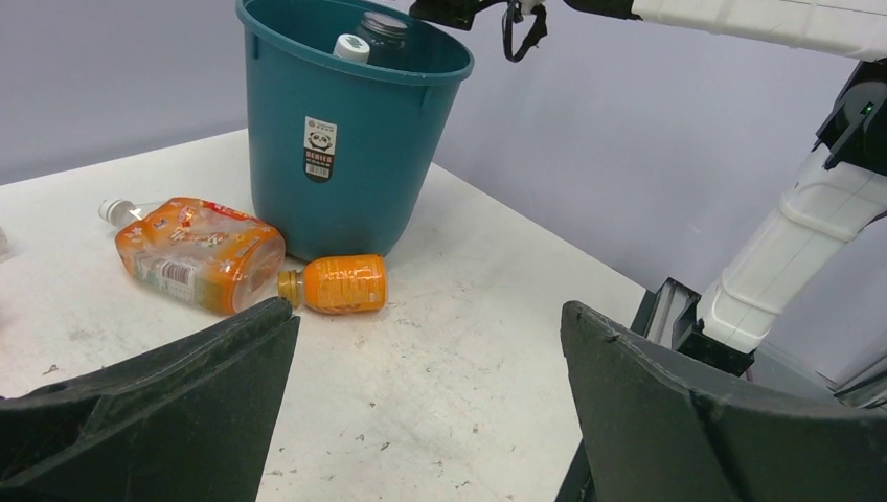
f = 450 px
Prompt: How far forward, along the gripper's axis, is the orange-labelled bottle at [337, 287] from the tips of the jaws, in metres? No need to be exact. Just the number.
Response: 0.20

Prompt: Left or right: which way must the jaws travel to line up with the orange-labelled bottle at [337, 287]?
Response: left

